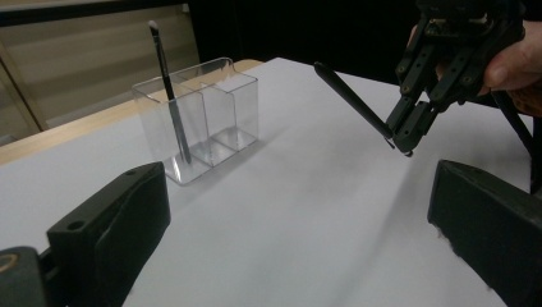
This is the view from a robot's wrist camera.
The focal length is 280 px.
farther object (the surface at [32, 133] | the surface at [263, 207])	the surface at [32, 133]
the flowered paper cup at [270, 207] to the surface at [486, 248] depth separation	not in this picture
